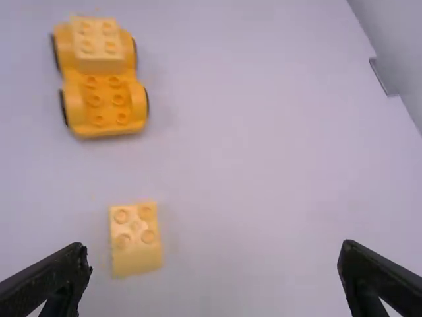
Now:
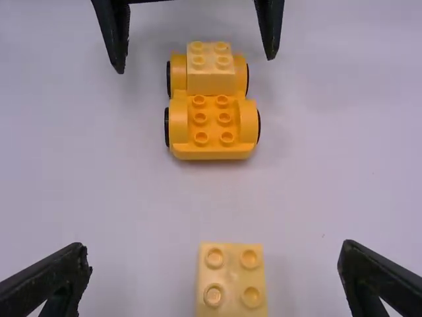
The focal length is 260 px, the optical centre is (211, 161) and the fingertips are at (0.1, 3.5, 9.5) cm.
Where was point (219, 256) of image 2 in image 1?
[124, 214]
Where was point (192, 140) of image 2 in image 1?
[91, 122]
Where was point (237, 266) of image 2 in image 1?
[137, 218]
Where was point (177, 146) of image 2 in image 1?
[77, 129]
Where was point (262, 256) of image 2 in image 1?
[155, 210]
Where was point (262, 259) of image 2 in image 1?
[155, 212]
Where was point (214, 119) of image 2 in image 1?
[108, 101]
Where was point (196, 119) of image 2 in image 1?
[91, 102]
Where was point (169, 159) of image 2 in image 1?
[69, 136]
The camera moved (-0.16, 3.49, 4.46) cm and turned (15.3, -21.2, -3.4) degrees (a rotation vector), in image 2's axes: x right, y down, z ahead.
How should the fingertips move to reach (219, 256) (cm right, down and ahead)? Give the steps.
Match in image 1: (124, 214)
Lens distortion: small
Corrected for the turn = (124, 214) rotated by (-15.3, 21.2, 3.4) degrees = (215, 285)
Disparity in y = 285 - 256 = 29 px
Pixels from centre = 285 - 161 = 124 px
Depth = (focal length * move down - pixels from centre * move ahead) / disparity = (260 * 3.49 - 124 * 4.46) / 29 = (907.4 - 553.04) / 29 = 354.36 / 29 = 12.2 cm
Right of the camera = (x - centre x) * depth / focal length = (219 - 211) * 12.2 / 260 = 0.4 cm
Down from the camera = (y - centre y) * depth / focal length = (256 - 161) * 12.2 / 260 = 4.5 cm
Offset = (right, down, depth) - fingertips = (0.4, 4.5, 12.2) - (0.1, 3.5, 9.5) = (0.3, 1.0, 2.7) cm
Between the fingers? no
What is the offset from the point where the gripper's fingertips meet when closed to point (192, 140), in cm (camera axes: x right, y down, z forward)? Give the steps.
Match in image 1: (91, 122)
Lens distortion: small
Corrected for the turn = (91, 122) rotated by (-15.3, 21.2, 3.4) degrees = (196, 189)
Disparity in y = 189 - 140 = 49 px
Pixels from centre = 189 - 161 = 28 px
Depth = (focal length * move down - pixels from centre * move ahead) / disparity = (260 * 3.49 - 28 * 4.46) / 49 = (907.4 - 124.88) / 49 = 782.52 / 49 = 16.0 cm
Right of the camera = (x - centre x) * depth / focal length = (192 - 211) * 16.0 / 260 = -1.2 cm
Down from the camera = (y - centre y) * depth / focal length = (140 - 161) * 16.0 / 260 = -1.3 cm
Offset = (right, down, depth) - fingertips = (-1.2, -1.3, 16.0) - (0.1, 3.5, 9.5) = (-1.3, -4.8, 6.5) cm
Between the fingers? no
